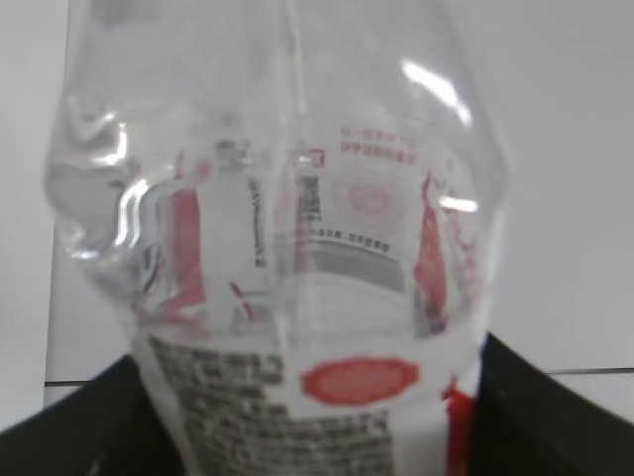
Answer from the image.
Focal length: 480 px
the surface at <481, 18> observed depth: 0.343 m.
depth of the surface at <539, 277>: 0.318 m.
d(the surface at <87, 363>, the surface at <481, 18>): 0.352 m.
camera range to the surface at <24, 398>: 0.316 m.
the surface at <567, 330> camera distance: 0.313 m.
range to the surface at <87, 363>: 0.315 m.
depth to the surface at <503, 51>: 0.341 m.
